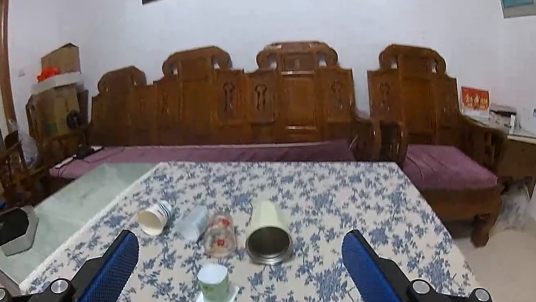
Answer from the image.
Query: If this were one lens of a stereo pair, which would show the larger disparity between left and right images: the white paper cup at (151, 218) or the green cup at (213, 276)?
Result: the green cup
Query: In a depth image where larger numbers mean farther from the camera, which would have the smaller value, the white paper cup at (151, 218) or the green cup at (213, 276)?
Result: the green cup
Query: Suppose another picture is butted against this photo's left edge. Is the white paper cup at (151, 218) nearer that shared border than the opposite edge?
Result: yes
